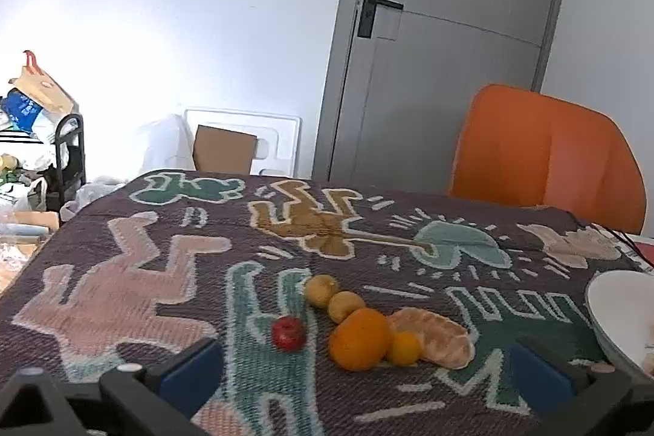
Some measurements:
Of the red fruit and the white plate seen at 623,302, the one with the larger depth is the white plate.
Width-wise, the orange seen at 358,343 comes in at 4 centimetres.
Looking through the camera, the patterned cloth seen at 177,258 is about 37 centimetres away.
